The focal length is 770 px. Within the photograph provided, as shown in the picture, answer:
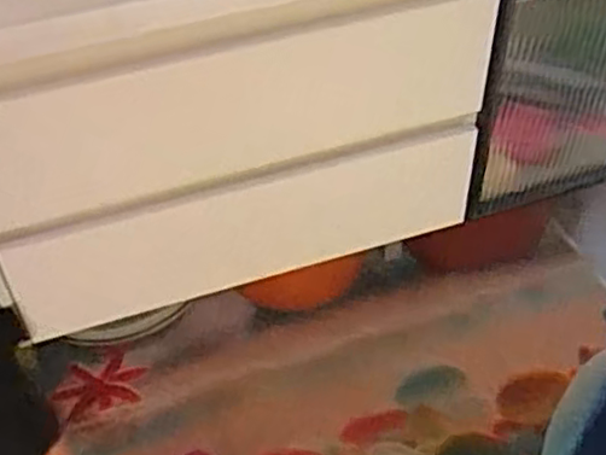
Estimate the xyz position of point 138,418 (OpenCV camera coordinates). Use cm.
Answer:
(-28.5, 31.9, 137.1)

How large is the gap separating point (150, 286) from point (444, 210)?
1.426ft

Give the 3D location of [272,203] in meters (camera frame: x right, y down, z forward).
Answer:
(-0.042, -0.034, 1.025)

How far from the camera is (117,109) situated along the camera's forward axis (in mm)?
844

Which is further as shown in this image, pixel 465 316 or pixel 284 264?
pixel 465 316

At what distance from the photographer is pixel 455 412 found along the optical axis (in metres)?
1.366

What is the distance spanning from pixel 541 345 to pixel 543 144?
40.3 centimetres

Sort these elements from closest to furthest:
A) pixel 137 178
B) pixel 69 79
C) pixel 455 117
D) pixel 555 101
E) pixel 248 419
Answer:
pixel 69 79, pixel 137 178, pixel 455 117, pixel 555 101, pixel 248 419

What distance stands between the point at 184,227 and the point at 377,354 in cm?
56.2

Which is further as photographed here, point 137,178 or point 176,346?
point 176,346

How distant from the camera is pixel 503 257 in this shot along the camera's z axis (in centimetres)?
155.3

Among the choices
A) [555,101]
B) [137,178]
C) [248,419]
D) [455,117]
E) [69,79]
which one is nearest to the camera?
[69,79]

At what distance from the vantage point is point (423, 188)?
1099mm

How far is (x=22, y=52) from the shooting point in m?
0.759

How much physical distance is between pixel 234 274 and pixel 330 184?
0.186 metres

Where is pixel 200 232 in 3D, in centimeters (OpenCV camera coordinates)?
(-13.5, 0.4, 101.6)

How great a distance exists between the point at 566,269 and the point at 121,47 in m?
1.055

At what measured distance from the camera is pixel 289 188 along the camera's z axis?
1.017 metres

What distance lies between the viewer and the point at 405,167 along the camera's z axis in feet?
3.485

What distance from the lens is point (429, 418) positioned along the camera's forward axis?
1.362 m

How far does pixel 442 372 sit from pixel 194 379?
43.7cm

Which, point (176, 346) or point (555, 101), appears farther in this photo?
point (176, 346)

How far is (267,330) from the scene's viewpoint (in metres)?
1.489
